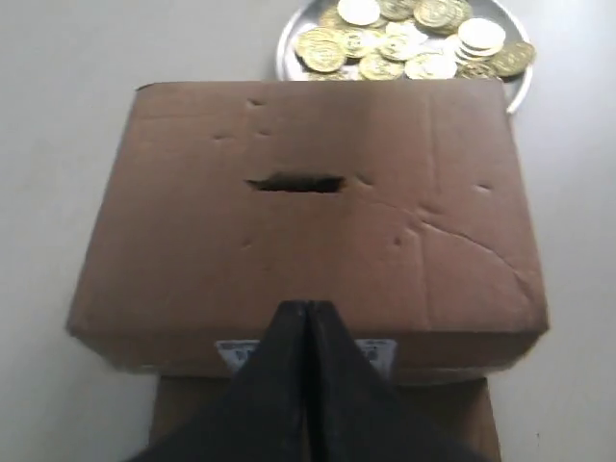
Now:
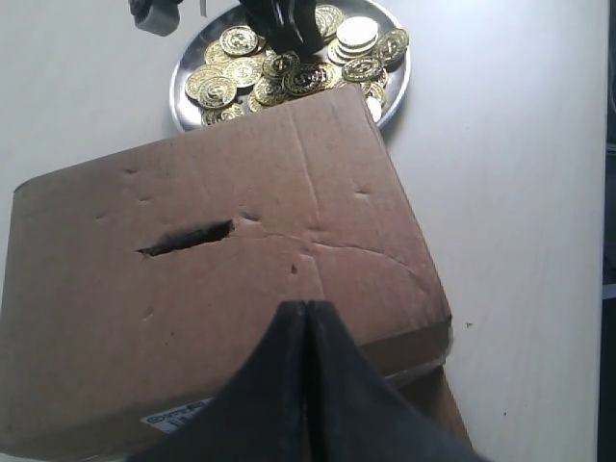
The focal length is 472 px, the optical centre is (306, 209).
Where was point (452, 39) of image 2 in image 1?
[576, 68]
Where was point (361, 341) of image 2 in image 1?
[451, 328]
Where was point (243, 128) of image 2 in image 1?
[377, 92]
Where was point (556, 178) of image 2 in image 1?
out of view
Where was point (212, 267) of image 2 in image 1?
[317, 215]
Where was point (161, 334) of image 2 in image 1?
[256, 264]
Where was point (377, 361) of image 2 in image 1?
[456, 354]
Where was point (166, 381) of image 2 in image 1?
[254, 309]
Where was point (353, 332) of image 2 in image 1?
[448, 318]
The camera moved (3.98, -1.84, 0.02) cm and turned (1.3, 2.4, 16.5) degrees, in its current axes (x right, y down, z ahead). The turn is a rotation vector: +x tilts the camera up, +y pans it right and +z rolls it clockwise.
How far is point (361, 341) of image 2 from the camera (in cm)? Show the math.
Same point in image 1: (451, 328)
Lens distortion: small
Corrected for the turn = (451, 328) rotated by (-1.3, -2.4, -16.5) degrees = (459, 295)
Disparity in x = 459 - 361 = 98 px
Pixels from centre = 459 - 306 = 153 px
Depth = (focal length · move right - pixels from centre · move ahead) / disparity = (472 · 3.98 - 153 · 0.02) / 98 = (1878.56 - 3.06) / 98 = 1875.5 / 98 = 19.1 cm
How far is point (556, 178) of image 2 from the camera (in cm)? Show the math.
Same point in image 1: out of view, so can't triangulate
Depth ≈ 32.3 cm
